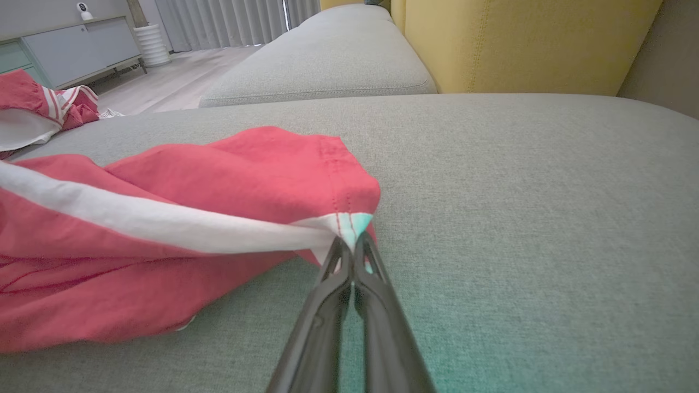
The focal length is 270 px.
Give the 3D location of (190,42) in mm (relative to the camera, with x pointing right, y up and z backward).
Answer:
(-2022, 2244, -3338)

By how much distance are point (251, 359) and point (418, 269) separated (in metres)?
0.099

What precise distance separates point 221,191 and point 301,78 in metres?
0.549

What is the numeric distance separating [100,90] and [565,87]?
3199 millimetres

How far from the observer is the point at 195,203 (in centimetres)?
13.1

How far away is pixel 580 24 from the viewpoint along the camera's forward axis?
40.9 cm

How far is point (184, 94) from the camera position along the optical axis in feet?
6.141

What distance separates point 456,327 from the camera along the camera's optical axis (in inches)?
5.19

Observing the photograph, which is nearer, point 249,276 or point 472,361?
point 472,361

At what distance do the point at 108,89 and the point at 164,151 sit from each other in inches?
120.84

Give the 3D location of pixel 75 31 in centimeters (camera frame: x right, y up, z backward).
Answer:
(-204.4, 139.0, -185.8)

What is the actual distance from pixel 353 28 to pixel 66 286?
45.75 inches

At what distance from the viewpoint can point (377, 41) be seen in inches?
31.66

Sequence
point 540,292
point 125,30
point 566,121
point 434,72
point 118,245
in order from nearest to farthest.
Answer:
1. point 118,245
2. point 540,292
3. point 566,121
4. point 434,72
5. point 125,30

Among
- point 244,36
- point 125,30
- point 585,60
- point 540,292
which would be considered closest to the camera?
point 540,292

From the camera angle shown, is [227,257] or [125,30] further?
[125,30]

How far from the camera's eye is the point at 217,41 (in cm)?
332.2

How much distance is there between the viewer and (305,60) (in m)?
0.651

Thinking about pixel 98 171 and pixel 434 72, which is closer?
pixel 98 171

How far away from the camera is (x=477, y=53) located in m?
0.475

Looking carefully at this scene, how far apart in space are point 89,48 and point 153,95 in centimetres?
74.3

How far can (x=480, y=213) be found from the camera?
18.1 centimetres

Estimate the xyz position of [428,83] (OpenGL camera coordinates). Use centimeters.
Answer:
(17.5, 29.9, -59.1)
